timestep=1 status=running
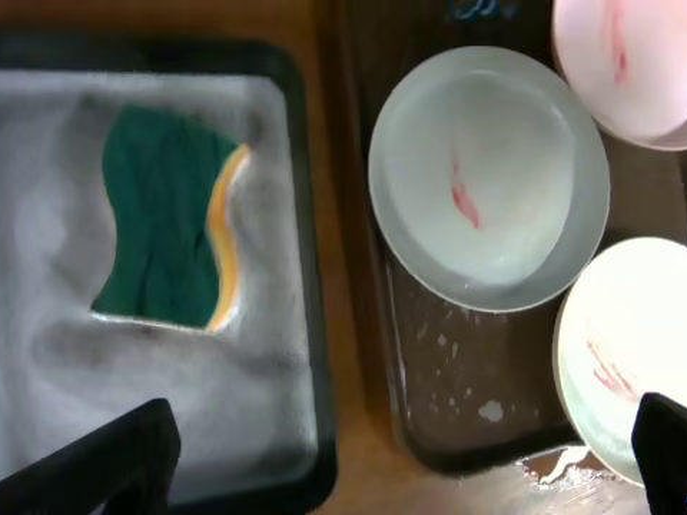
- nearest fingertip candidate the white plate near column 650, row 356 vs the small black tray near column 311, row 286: The small black tray.
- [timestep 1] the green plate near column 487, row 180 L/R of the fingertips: Right.
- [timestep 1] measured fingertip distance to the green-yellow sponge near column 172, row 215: 0.21 metres.
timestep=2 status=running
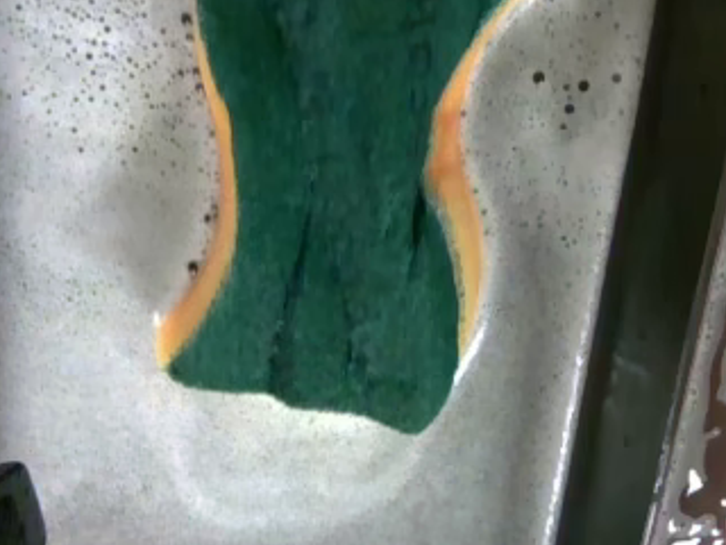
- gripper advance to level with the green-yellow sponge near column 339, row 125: 0.08 metres.
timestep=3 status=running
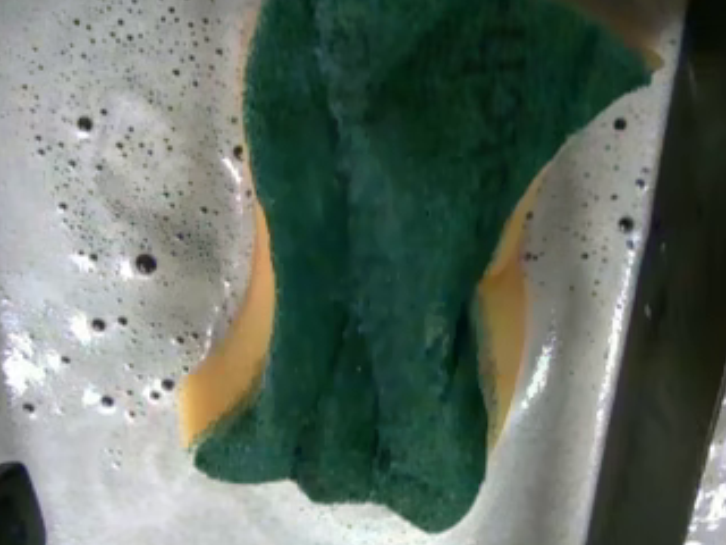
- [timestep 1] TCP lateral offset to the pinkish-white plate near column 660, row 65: 0.22 metres right.
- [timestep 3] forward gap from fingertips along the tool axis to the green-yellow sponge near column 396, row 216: 0.05 metres.
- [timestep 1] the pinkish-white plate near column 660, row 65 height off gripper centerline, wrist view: 0.05 metres up.
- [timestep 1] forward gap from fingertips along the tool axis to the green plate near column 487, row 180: 0.26 metres.
